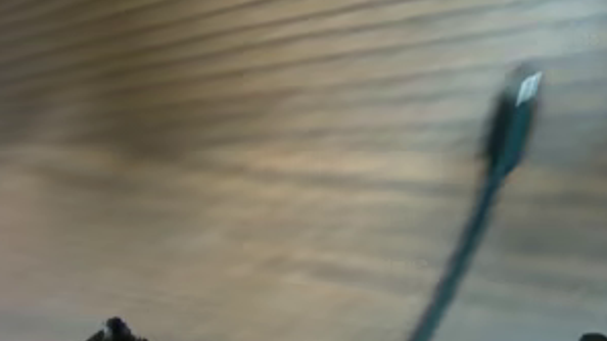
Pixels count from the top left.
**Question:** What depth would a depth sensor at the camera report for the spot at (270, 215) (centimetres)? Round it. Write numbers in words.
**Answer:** Twenty-three centimetres.

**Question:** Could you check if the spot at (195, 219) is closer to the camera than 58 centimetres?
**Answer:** Yes.

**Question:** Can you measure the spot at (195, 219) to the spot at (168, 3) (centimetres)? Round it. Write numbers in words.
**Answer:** Eight centimetres.

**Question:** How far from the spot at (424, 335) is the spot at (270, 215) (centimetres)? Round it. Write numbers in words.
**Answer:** Six centimetres.

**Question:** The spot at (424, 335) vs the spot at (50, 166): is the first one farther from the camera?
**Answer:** No.

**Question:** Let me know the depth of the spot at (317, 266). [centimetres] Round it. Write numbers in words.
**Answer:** Twenty-two centimetres.

